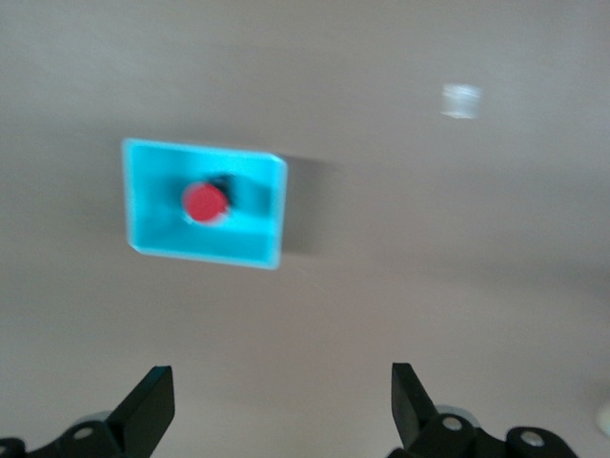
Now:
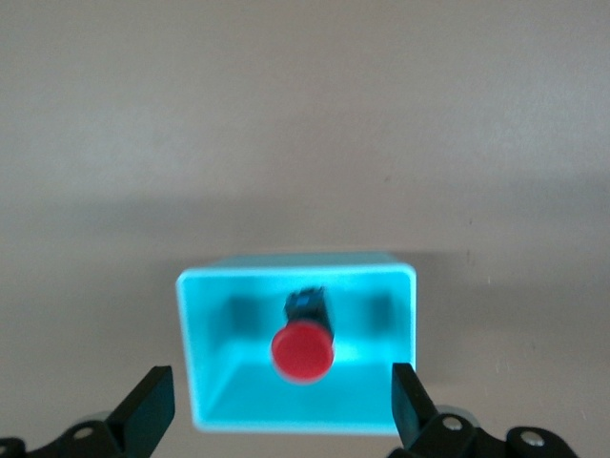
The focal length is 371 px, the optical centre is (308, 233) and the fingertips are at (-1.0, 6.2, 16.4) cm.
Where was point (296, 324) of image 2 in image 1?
[203, 184]
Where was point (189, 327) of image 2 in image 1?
[134, 182]
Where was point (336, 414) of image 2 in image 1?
[224, 251]
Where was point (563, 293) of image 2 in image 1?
[396, 201]
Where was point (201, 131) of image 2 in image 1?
[153, 41]
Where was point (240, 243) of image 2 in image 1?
[178, 134]
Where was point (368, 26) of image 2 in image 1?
out of view
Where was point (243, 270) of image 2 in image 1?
[172, 146]
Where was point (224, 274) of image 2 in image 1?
[162, 146]
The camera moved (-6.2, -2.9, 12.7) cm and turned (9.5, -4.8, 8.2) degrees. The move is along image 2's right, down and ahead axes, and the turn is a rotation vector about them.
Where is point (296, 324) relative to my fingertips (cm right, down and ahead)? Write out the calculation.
Match in image 1: (203, 184)
Lens distortion: small
Corrected for the turn = (203, 184) rotated by (-9.5, 4.8, -8.2) degrees = (235, 259)
Shift in y = 259 − 324 = -65 px
Pixels from centre = 259 − 233 = 26 px
Depth = (focal length × move down − pixels from centre × move ahead) / shift = (371 × (-2.9) − 26 × 12.7) / (-65) = (-1075.9 − 330.2) / (-65) = -1406.1 / (-65) = 21.6 cm
Right of the camera = (x − centre x) × depth / focal length = (296 − 308) × 21.6 / 371 = -0.7 cm
Down from the camera = (y − centre y) × depth / focal length = (324 − 233) × 21.6 / 371 = 5.3 cm
From the fingertips = (right, down, depth) − fingertips = (-0.7, 5.3, 21.6) − (-1.0, 6.2, 16.4) = (0.3, -0.9, 5.2) cm
Between the fingers? no
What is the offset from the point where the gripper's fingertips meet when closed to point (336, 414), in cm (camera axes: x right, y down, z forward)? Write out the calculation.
Match in image 1: (224, 251)
Lens distortion: small
Corrected for the turn = (224, 251) rotated by (-9.5, 4.8, -8.2) degrees = (262, 323)
Shift in y = 323 − 414 = -91 px
Pixels from centre = 323 − 233 = 90 px
Depth = (focal length × move down − pixels from centre × move ahead) / shift = (371 × (-2.9) − 90 × 12.7) / (-91) = (-1075.9 − 1143) / (-91) = -2218.9 / (-91) = 24.4 cm
Right of the camera = (x − centre x) × depth / focal length = (336 − 308) × 24.4 / 371 = 1.8 cm
Down from the camera = (y − centre y) × depth / focal length = (414 − 233) × 24.4 / 371 = 11.9 cm
From the fingertips = (right, down, depth) − fingertips = (1.8, 11.9, 24.4) − (-1.0, 6.2, 16.4) = (2.8, 5.7, 8.0) cm
Between the fingers? no
